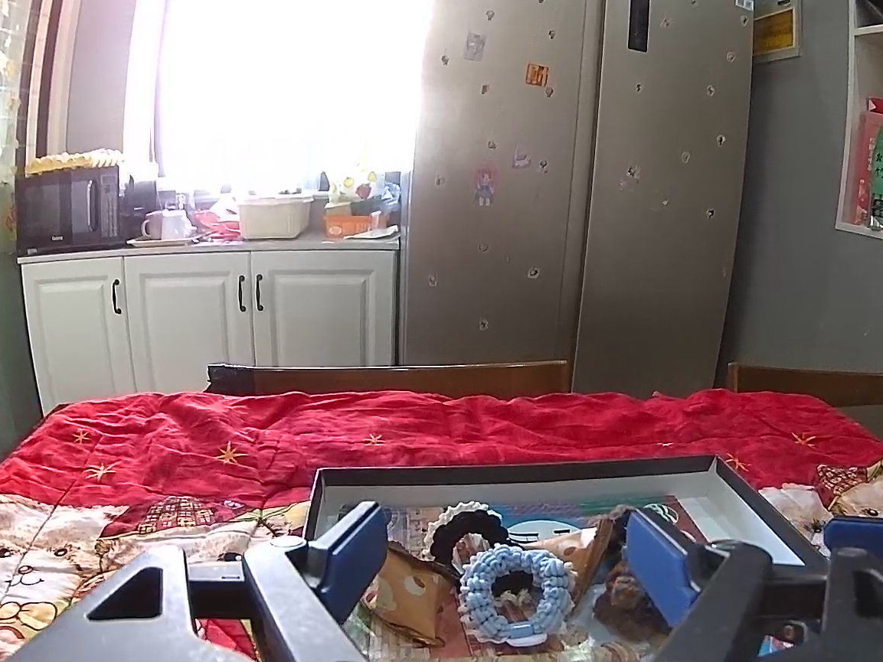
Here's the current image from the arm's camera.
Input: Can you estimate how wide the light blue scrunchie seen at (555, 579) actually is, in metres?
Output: 0.062 m
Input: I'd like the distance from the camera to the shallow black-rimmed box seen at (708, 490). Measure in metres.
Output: 0.450 m
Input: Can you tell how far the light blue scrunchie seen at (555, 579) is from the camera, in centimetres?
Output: 30.0 cm
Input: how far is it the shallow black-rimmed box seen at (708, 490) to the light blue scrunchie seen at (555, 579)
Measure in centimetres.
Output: 20.6 cm
